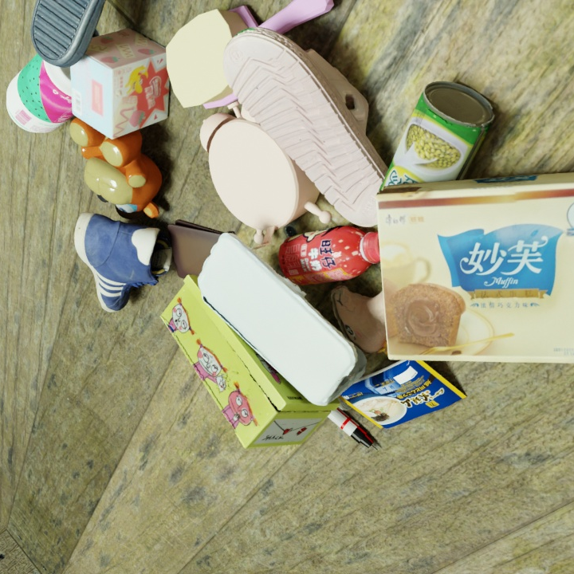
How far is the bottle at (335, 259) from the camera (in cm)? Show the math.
Edge pixels: (279, 265), (378, 246)
Physical span across the line of sight ≈ 11.2 cm
Span in pixels = √((378 − 279)² + (265 − 246)²) = 101 px
Focal length ≈ 730 px
Depth = focal length × physical span ÷ span in pixels = 730 × 11.2 ÷ 101 = 81.0 cm
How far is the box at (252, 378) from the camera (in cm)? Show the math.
Edge pixels: (162, 312), (306, 440)
Physical span across the line of sight ≈ 23.6 cm
Span in pixels = √((306 − 162)² + (440 − 312)²) = 193 px
Depth = focal length × physical span ÷ span in pixels = 730 × 23.6 ÷ 193 = 89.3 cm
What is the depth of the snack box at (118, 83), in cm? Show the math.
Edge pixels: (118, 30), (118, 137)
Physical span across the line of sight ≈ 13.0 cm
Span in pixels = 137 − 30 = 107 px
Depth = focal length × physical span ÷ span in pixels = 730 × 13.0 ÷ 107 = 88.7 cm
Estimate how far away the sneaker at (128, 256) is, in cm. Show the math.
Edge pixels: (108, 217), (108, 312)
Physical span across the line of sight ≈ 14.1 cm
Span in pixels = 312 − 217 = 95 px
Depth = focal length × physical span ÷ span in pixels = 730 × 14.1 ÷ 95 = 108.3 cm
